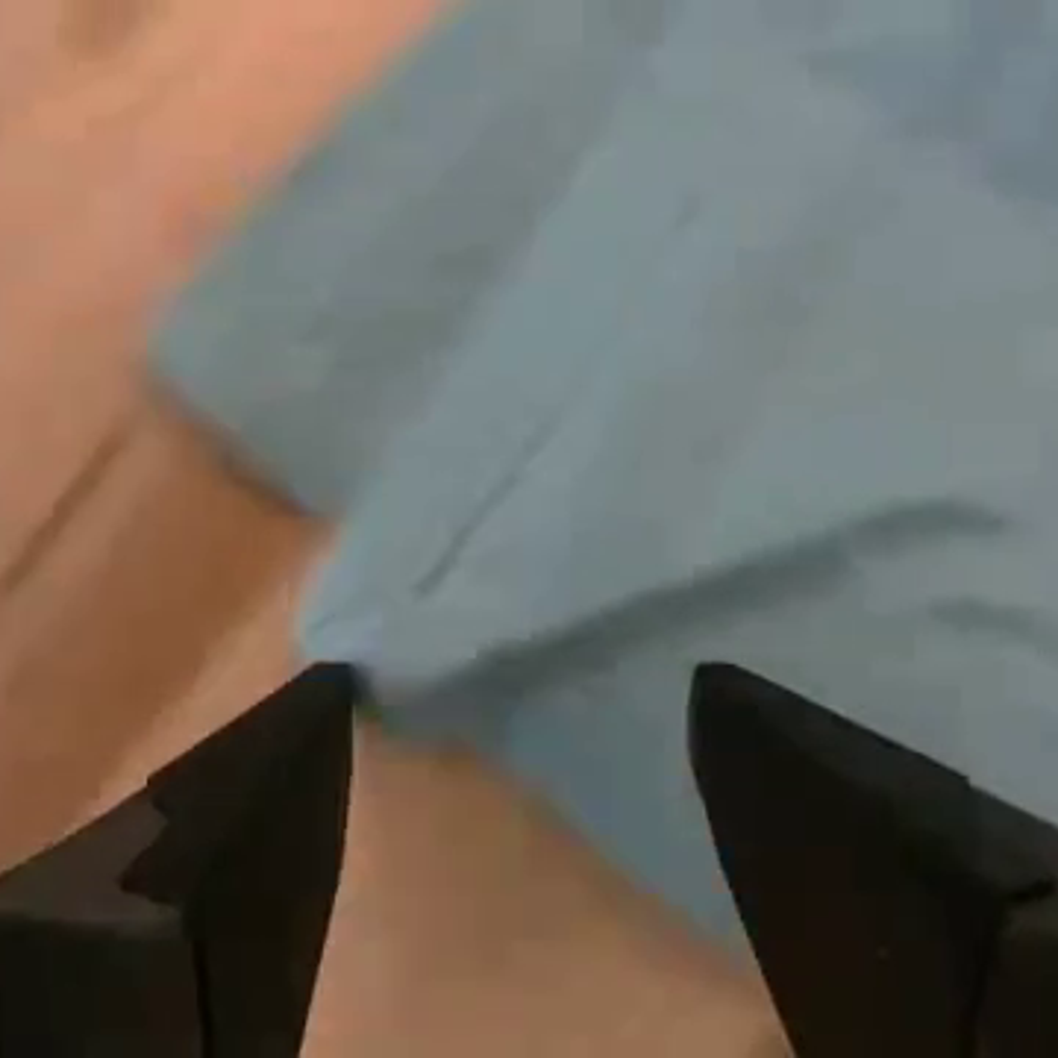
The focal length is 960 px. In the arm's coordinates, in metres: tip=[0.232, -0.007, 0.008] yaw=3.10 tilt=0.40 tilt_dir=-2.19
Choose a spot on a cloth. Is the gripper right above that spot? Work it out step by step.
Cloth: at (786, 336)
Spot straight below the gripper: (486, 682)
Gap right in the picture: about 0.042 m
Gap up in the picture: about 0.046 m
Picture right, in the arm's axes = (cos(yaw), sin(yaw)) = (cos(3.10), sin(3.10)) = (-0.999, 0.042)
Picture up, in the arm's axes = (-sin(yaw), cos(yaw)) = (-0.042, -0.999)
Move = gap right * picture right + gap up * picture up = 0.042 * (-0.999, 0.042) + 0.046 * (-0.042, -0.999) = (-0.044, -0.044) m
Goal = tip + move = (0.232, -0.007) + (-0.044, -0.044) = (0.188, -0.051) m
Distance to move = sqrt((-0.044)^2 + (-0.044)^2) = 0.062 m
Lined up (within 0.02 m)? 0.062 >= 0.02, so no
